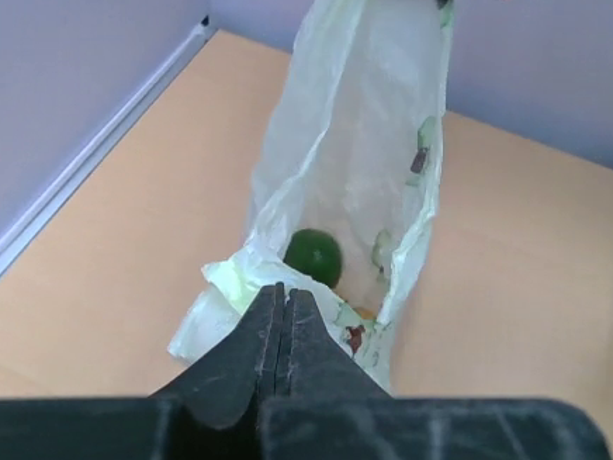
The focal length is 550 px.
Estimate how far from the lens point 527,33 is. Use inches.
28.7
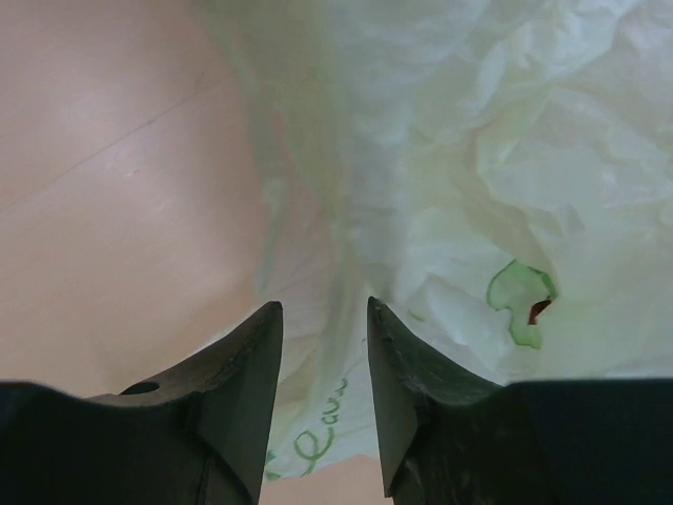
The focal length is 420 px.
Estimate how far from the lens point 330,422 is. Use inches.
9.4
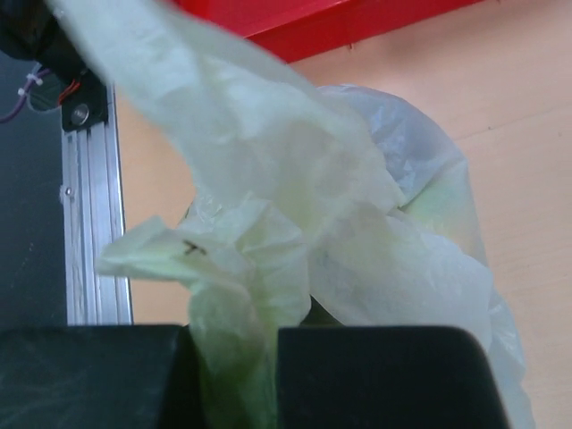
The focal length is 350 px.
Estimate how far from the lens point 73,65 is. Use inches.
18.2
